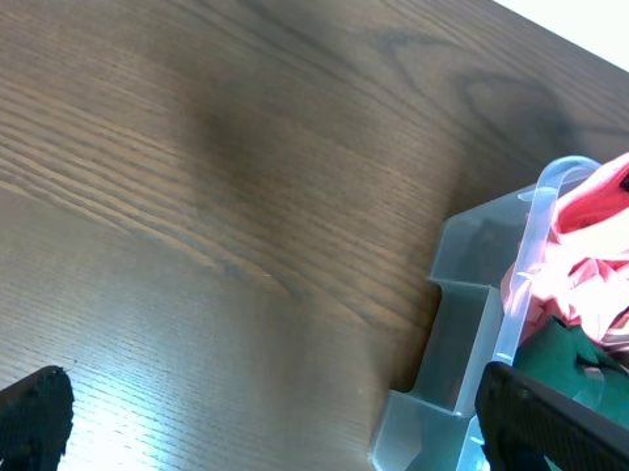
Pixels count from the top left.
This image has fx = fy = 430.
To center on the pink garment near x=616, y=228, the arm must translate right.
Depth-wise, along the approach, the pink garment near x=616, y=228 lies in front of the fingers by 15 cm.
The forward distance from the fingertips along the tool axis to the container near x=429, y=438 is 14 cm.
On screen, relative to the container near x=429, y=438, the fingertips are higher.
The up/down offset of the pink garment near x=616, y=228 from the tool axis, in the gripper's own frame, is 3 cm down.
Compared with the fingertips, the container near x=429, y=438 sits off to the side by 12 cm to the right.
